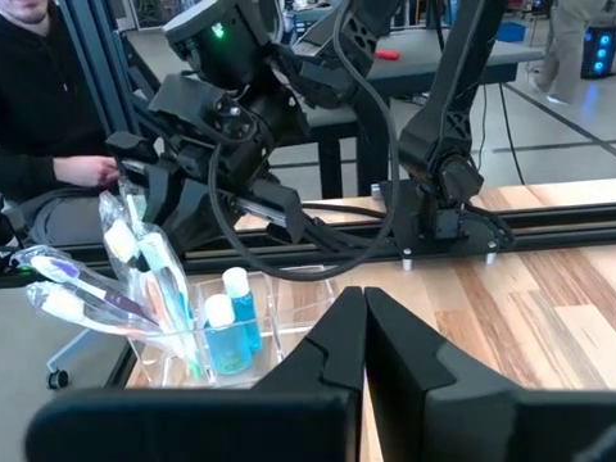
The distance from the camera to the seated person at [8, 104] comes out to 1.000 metres.
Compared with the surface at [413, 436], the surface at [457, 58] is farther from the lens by 0.375 metres.
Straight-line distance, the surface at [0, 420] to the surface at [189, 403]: 1.768 metres.
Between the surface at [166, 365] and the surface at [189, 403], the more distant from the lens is the surface at [166, 365].
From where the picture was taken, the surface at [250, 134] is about 0.331 metres away.
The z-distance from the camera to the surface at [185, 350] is 0.382 metres.
